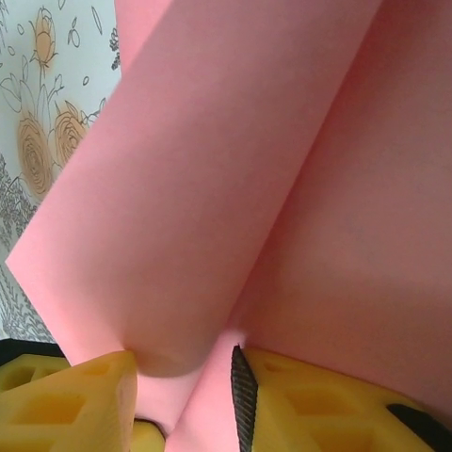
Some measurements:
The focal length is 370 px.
- How would the gripper need to translate, in its own coordinates, for its tips to touch the pink paper at (x=135, y=258), in cm?
= 1.1 left, 3.3 up, 0.3 back
